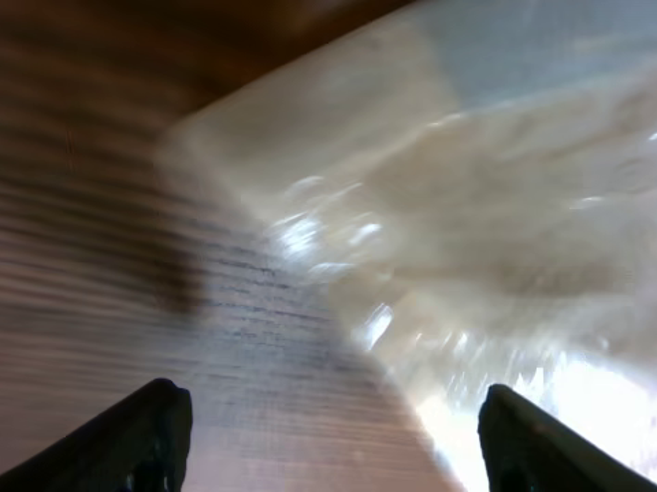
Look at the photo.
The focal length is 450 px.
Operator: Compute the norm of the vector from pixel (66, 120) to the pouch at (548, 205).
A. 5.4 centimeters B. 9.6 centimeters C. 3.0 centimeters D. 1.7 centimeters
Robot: B.
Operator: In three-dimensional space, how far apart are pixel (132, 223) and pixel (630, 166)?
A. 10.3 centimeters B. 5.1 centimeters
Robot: A.
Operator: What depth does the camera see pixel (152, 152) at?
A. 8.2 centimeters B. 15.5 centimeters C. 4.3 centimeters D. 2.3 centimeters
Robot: A.
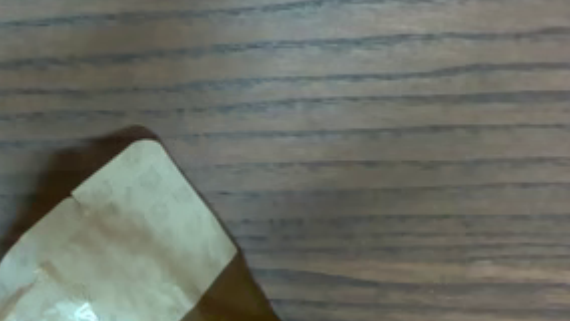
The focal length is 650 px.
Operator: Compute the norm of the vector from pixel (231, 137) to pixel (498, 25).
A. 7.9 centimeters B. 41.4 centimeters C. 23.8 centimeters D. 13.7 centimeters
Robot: A.
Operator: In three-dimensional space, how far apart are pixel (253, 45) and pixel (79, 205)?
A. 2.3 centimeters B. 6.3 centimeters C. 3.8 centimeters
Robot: B.
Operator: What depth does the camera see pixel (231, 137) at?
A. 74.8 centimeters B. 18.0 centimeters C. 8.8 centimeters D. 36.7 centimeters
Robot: B.
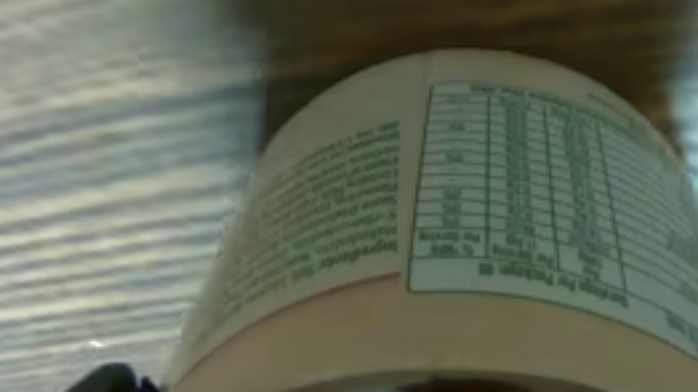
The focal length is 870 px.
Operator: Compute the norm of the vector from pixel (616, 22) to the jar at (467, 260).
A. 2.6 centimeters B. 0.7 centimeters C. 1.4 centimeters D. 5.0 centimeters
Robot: D.
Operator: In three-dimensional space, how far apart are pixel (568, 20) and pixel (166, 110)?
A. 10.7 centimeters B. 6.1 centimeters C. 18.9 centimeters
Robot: B.
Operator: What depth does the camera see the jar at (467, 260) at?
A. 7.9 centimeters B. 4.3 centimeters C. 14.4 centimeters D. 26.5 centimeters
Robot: A.
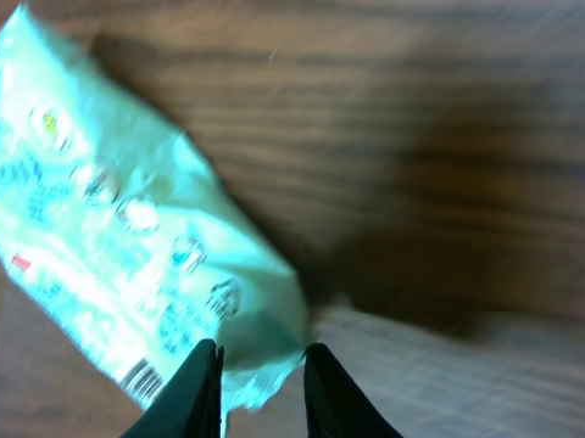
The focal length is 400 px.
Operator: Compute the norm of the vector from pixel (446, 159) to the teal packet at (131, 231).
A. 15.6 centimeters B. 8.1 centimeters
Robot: B.
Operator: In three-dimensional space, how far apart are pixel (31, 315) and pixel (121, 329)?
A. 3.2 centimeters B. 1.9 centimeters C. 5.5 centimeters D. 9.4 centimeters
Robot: D.
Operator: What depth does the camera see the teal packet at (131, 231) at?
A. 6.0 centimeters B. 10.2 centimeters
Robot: B.
